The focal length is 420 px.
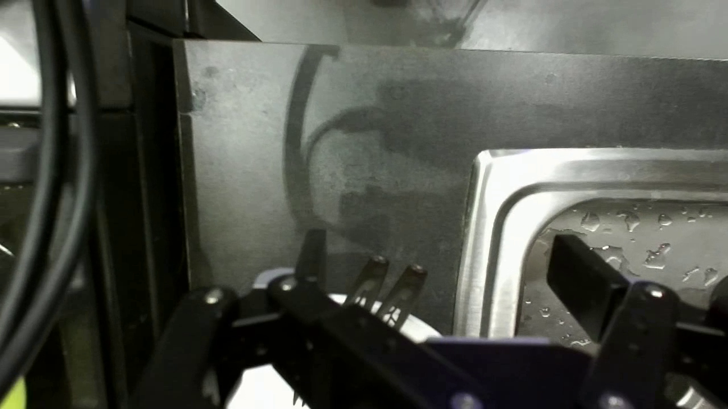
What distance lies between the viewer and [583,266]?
0.449ft

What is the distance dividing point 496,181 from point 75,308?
0.23m

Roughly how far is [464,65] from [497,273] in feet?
0.44

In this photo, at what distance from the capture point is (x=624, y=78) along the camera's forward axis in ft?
0.85

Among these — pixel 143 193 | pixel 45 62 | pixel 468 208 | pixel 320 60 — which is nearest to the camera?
pixel 45 62

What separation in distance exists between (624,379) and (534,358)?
19 mm

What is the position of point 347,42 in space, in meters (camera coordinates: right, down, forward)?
(-0.046, -0.430, 1.108)

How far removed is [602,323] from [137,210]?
8.45 inches

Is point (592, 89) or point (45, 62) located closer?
point (45, 62)

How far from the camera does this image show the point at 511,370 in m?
0.09

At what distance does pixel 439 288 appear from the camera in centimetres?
28.2

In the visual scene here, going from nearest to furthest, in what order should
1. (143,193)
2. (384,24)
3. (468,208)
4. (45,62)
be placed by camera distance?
(45,62) → (143,193) → (468,208) → (384,24)

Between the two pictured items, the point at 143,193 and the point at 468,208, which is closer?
the point at 143,193

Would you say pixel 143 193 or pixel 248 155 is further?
pixel 248 155

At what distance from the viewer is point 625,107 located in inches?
10.31

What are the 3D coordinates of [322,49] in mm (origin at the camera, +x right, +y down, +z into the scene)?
(-25, -92, 246)

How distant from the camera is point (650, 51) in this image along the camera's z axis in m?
1.12

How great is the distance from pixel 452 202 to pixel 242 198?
0.13 m

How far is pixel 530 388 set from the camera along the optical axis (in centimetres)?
8.2

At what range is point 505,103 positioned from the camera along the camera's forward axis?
258mm

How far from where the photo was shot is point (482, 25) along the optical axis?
1.10m

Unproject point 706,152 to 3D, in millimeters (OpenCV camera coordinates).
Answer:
(219, -33, 268)

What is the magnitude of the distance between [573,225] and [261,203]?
0.30m
